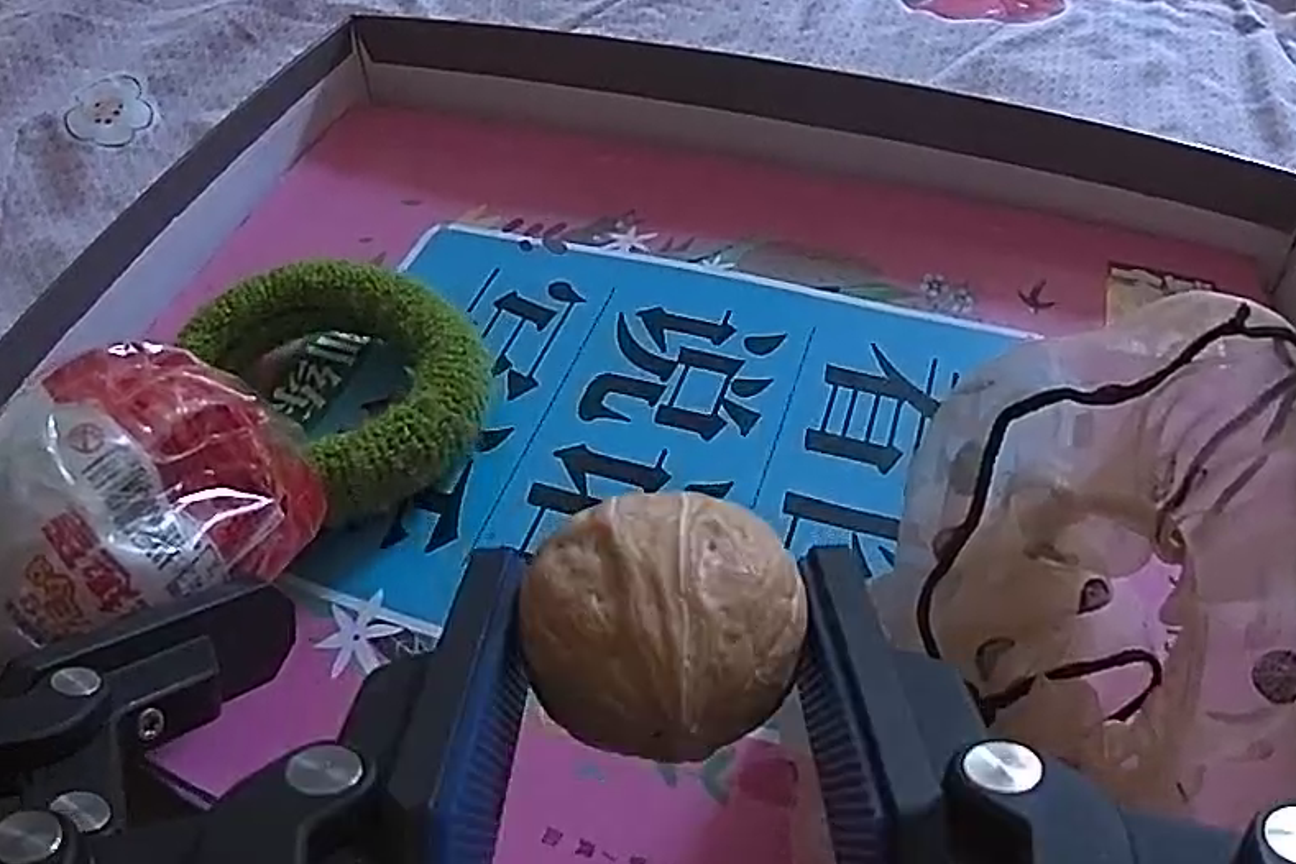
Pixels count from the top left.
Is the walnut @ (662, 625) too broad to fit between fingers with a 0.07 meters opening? No.
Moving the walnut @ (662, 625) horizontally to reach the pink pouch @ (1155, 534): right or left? right
